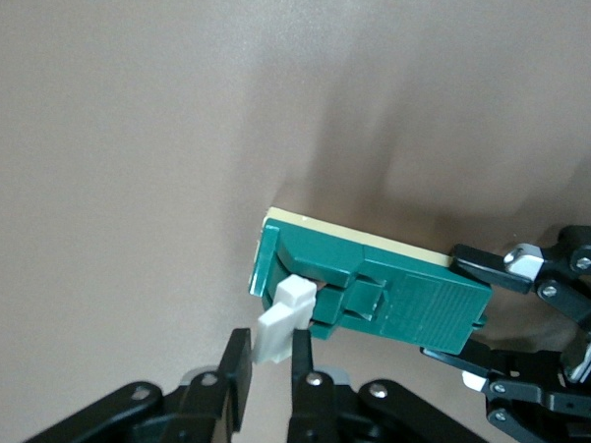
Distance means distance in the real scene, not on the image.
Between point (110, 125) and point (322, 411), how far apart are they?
0.18 metres

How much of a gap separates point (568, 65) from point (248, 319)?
21.0 cm

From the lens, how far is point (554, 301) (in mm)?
171

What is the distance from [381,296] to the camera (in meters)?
0.18

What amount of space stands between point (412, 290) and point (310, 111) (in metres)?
0.10

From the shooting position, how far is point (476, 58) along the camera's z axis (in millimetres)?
171

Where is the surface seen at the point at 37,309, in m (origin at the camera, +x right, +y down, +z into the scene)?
(-0.168, 0.058, 0.246)

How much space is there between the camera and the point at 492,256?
0.612ft

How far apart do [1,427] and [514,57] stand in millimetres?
416

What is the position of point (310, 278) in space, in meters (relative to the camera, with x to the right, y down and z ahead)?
(0.007, 0.025, 0.170)

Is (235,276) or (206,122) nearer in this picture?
(206,122)

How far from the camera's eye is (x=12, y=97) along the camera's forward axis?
0.20 metres

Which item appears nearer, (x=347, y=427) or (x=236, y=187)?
(x=347, y=427)

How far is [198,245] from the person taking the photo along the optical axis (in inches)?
8.58

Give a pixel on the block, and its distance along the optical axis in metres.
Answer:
[412,309], 0.186 metres

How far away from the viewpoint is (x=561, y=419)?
0.648 feet

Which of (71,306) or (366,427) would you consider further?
(71,306)

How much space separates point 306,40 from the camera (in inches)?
6.90
